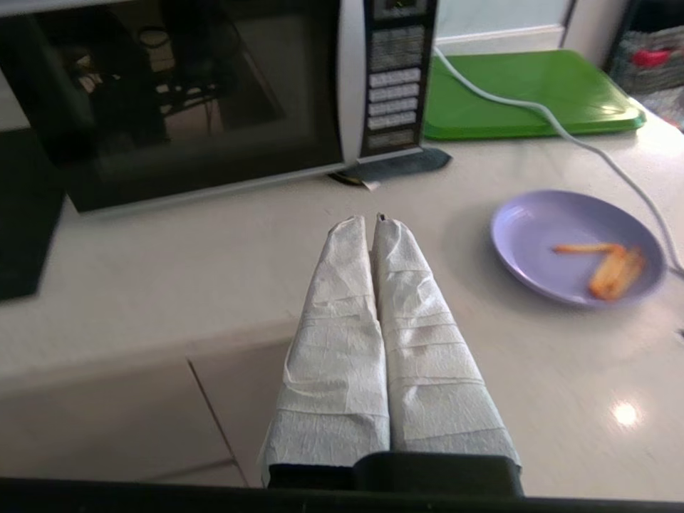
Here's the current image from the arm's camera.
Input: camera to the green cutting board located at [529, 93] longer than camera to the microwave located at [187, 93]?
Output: yes
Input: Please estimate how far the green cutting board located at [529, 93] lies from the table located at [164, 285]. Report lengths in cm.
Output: Close to 71.1 centimetres.
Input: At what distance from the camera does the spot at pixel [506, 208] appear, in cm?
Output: I'd say 61.0 centimetres.
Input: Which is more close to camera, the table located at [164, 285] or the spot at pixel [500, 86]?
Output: The table located at [164, 285] is in front.
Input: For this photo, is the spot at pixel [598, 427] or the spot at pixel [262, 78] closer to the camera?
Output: the spot at pixel [598, 427]
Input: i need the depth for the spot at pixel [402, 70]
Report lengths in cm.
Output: That's 57.1 centimetres.
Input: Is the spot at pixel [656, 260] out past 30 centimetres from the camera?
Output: yes
